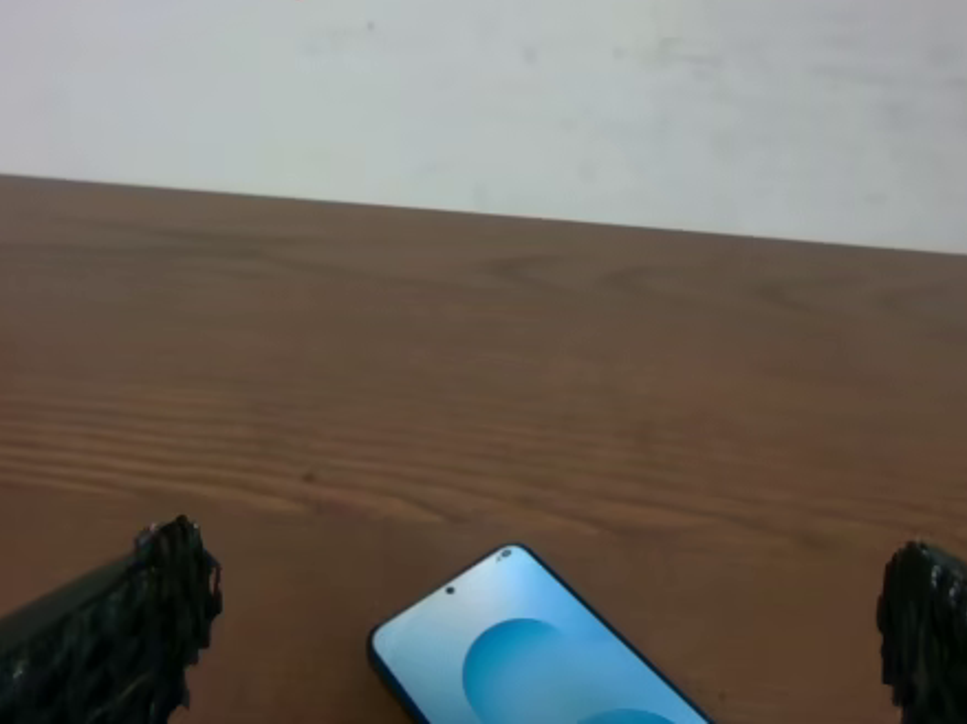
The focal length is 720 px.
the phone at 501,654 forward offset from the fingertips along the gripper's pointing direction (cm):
11
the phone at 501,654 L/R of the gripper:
left
